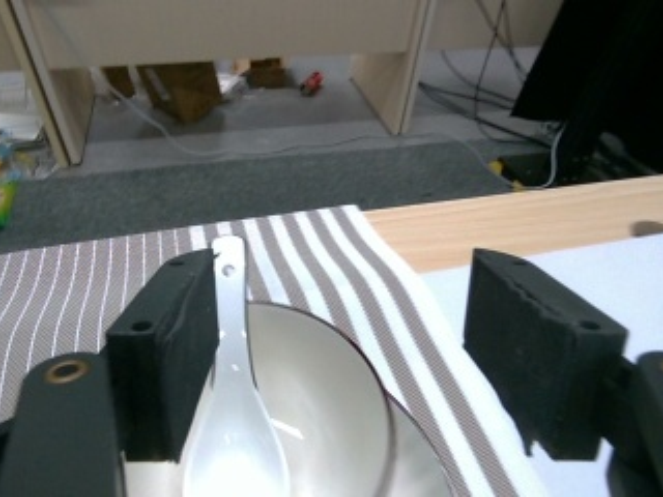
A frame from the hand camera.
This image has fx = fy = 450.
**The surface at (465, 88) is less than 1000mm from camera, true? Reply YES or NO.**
NO

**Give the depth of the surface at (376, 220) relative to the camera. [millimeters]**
The depth is 399mm.

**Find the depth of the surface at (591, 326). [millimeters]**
I'd estimate 73mm.

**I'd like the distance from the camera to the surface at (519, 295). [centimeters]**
Looks like 8.4cm.

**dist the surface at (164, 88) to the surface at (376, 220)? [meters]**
About 1.496m apart.

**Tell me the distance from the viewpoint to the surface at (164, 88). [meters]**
1.619m.

